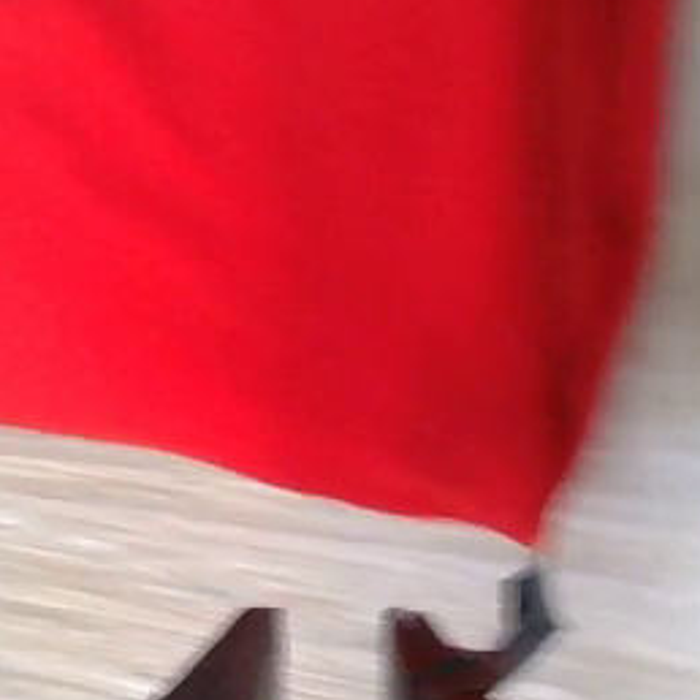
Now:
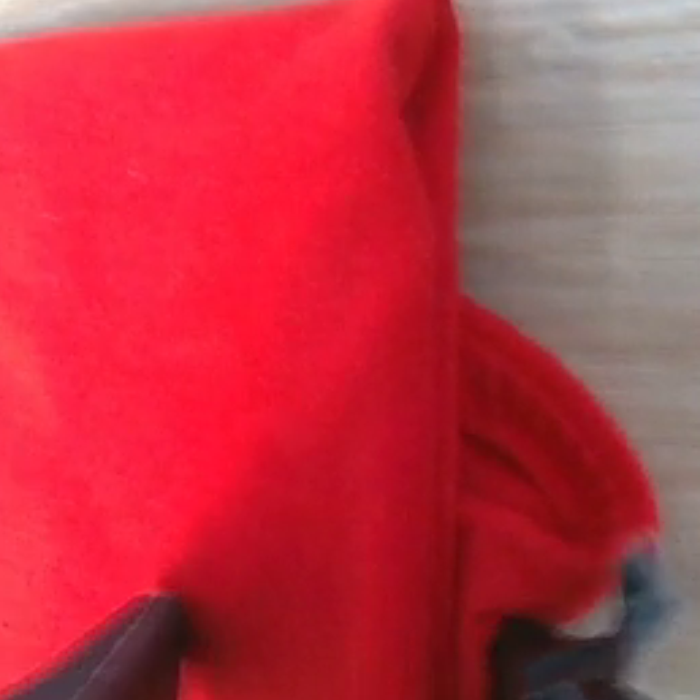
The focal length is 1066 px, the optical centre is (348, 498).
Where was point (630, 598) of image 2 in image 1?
moved
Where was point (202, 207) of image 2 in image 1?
out of view
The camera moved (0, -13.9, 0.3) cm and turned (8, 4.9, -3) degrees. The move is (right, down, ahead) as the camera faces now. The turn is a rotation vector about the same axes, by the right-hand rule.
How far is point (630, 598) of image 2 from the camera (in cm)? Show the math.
In image 1: it moved, so can't triangulate
Estimated depth ≈ 13.8 cm
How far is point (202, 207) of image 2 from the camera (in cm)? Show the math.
In image 1: out of view, so can't triangulate
Estimated depth ≈ 13.7 cm
